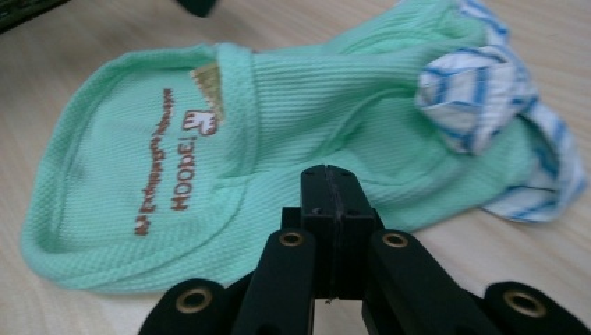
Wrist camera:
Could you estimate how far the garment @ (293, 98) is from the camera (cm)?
Looks like 11.8 cm.
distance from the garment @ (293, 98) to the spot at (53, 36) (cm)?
I'd say 25.0 cm.
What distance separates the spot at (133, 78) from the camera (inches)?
The spot at (133, 78) sits about 8.1 in away.
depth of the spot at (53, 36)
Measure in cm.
Maybe 24.7 cm.
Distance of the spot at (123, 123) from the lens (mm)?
The depth is 187 mm.
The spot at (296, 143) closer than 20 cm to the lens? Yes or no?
yes
